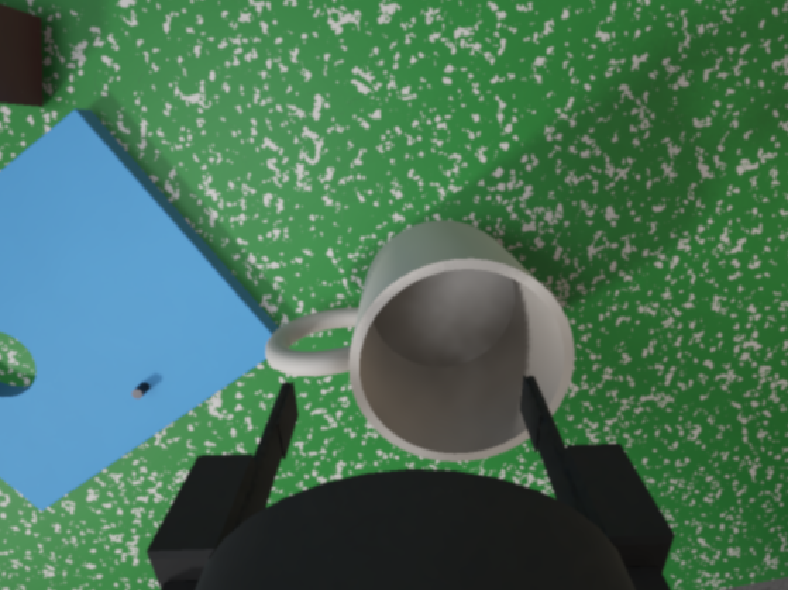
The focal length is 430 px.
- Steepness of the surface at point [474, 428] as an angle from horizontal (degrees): 90
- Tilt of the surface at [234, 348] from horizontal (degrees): 0
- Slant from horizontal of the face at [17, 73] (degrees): 90
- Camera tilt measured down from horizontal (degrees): 70
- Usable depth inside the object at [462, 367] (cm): 6.9
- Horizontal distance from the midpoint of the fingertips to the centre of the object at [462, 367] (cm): 2.1
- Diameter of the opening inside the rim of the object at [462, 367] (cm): 7.9
